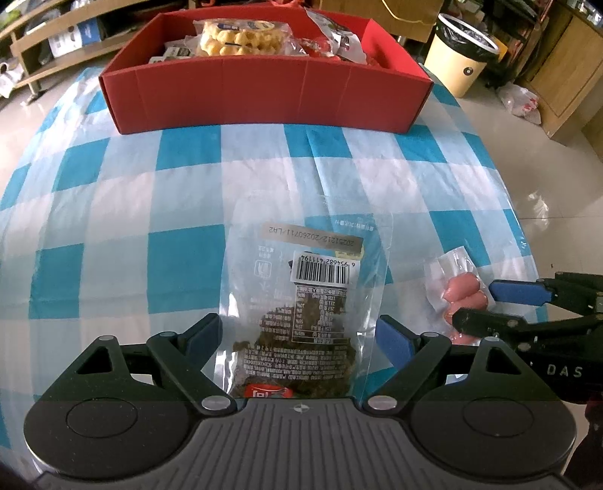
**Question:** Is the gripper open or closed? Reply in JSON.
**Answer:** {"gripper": "open"}

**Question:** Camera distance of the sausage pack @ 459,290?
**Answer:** ~175 mm

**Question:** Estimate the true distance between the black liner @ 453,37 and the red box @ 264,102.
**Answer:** ~908 mm

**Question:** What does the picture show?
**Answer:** An open black gripper reaches over a clear packet on a blue and white checked tablecloth, with a small pack of pink sausage-like pieces to the right and a red box of snacks behind.

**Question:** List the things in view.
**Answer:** A black gripper, a clear packet with a barcode, a small pack of pink pieces, a red box of snacks, a checked tablecloth, a bin and wooden furniture.

